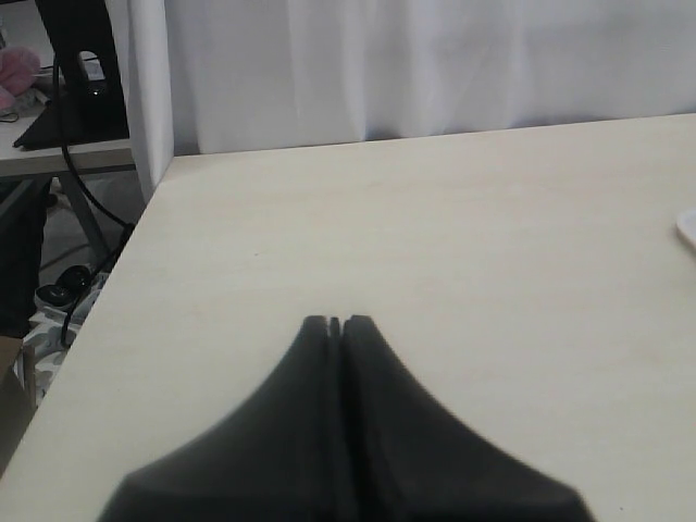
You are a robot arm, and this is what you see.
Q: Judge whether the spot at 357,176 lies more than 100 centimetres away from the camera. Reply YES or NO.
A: NO.
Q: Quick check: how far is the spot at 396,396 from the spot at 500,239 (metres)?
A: I'd say 0.401 metres.
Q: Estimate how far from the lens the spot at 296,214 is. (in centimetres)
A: Depth: 51.6 centimetres.
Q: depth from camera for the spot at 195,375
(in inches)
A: The camera is 13.9 inches from the spot at 195,375.
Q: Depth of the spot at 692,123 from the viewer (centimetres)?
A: 63.7 centimetres from the camera.
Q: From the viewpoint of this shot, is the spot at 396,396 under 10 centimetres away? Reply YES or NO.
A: YES.
